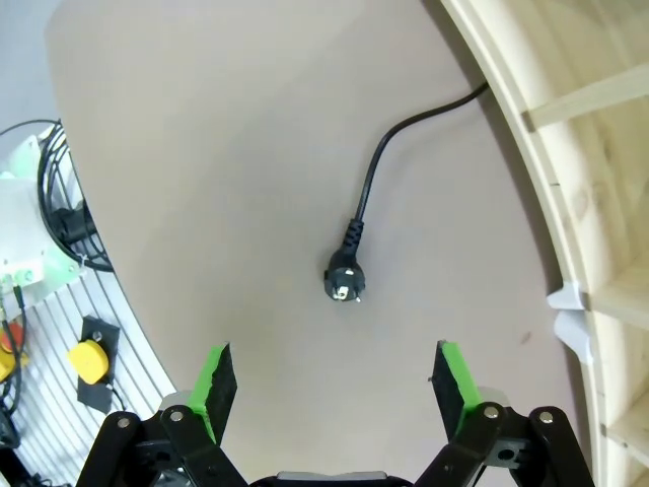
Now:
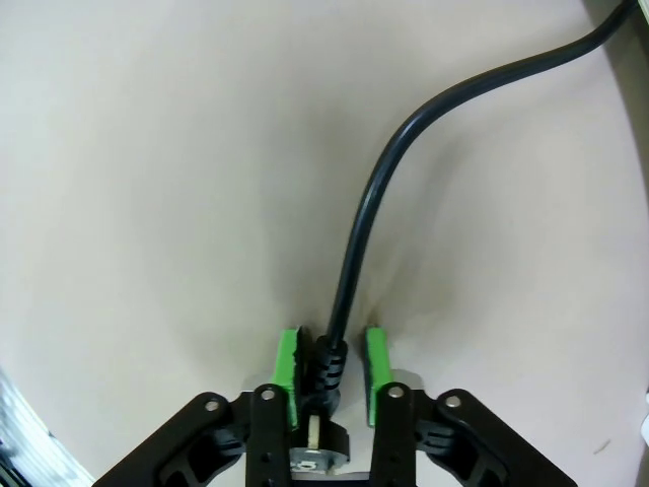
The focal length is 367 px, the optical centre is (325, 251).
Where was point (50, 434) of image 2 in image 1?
[74, 401]
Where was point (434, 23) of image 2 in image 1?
[398, 97]
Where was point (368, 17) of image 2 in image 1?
[372, 93]
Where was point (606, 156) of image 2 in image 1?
[479, 150]
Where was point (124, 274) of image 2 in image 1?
[251, 195]
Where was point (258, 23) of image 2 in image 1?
[328, 91]
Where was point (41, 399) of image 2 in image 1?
[147, 293]
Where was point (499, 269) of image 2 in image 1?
[429, 199]
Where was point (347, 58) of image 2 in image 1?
[363, 109]
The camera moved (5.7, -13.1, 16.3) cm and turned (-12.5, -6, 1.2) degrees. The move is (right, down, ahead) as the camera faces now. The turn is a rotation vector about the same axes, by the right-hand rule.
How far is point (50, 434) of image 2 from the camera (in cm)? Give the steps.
Match in image 1: (74, 401)
Lens distortion: too large to triangulate
Depth ≈ 38.6 cm
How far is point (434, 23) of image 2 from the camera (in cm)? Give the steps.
Match in image 1: (398, 97)
Lens distortion: too large to triangulate
Depth ≈ 11.7 cm
